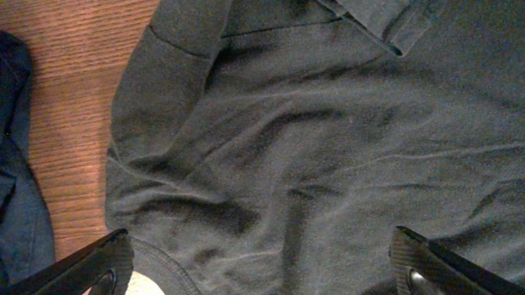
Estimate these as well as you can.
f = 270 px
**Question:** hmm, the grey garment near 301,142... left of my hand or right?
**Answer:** The grey garment near 301,142? right.

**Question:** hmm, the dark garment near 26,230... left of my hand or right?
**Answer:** The dark garment near 26,230? left.

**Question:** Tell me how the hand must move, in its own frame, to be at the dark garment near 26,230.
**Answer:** Shift 5.9 inches to the left, 1.9 inches down and 2.2 inches forward.

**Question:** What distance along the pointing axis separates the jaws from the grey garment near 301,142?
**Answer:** 3.1 inches or so.

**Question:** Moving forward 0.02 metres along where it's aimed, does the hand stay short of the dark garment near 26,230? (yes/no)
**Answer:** Yes

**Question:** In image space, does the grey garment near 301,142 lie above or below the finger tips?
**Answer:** In the 2D image, the grey garment near 301,142 is above the finger tips.

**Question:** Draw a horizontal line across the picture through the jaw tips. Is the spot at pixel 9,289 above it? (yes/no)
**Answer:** No.

